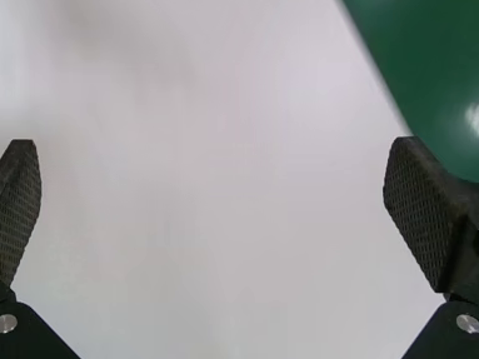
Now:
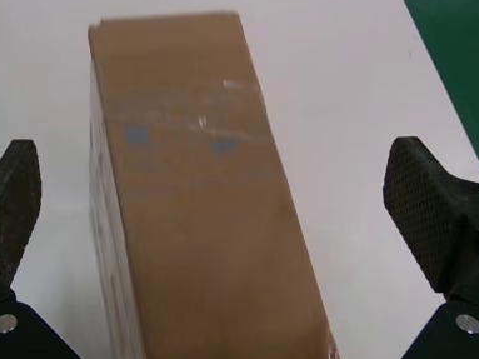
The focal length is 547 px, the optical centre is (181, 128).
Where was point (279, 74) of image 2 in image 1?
[354, 326]
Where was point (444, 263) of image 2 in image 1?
on the gripper
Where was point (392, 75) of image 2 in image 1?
hidden
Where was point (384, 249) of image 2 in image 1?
out of view
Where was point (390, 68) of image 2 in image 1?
hidden
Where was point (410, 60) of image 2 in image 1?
out of view
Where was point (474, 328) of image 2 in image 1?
on the gripper
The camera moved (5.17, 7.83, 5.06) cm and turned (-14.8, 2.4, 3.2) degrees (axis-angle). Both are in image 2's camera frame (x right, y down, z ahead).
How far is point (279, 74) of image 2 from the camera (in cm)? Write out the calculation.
In image 1: (354, 326)
Lens distortion: small
Corrected for the turn = (354, 326) rotated by (14.8, -2.4, -3.2) degrees = (327, 167)
Disparity in y = 167 − 74 = 93 px
Pixels from centre = 167 − 128 = 39 px
Depth = (focal length × move down − pixels from centre × move ahead) / disparity = (547 × 7.83 − 39 × 5.06) / 93 = (4283.01 − 197.34) / 93 = 4085.67 / 93 = 43.9 cm
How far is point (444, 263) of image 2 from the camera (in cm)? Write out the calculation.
In image 1: it moves with the camera, so can't triangulate
Depth ≈ 12.0 cm
